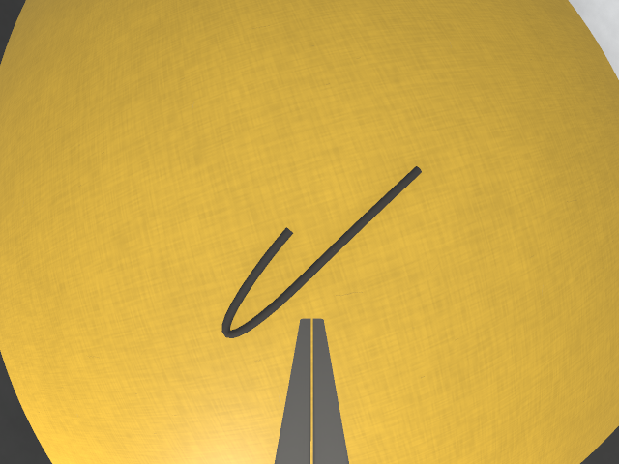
<question>Say the depth of the spot at pixel (523, 174). I need it in m. Digits only.</question>
<answer>0.177</answer>
<question>From the spot at pixel (523, 174), how far is the spot at pixel (532, 241) in m? Digits only.</question>
<answer>0.053</answer>
<question>From where this photo was taken, how far away is the spot at pixel (12, 334) in m? Digits only.</question>
<answer>0.177</answer>
<question>The spot at pixel (103, 317): less than 0.11 metres from camera?</question>
<answer>Nope.</answer>
<question>How far from the spot at pixel (12, 334) is the spot at pixel (467, 200) in m? Digits only.</question>
<answer>0.464</answer>
<question>So how far away from us is the spot at pixel (521, 79) in this picture in m? Digits only.</question>
<answer>0.183</answer>
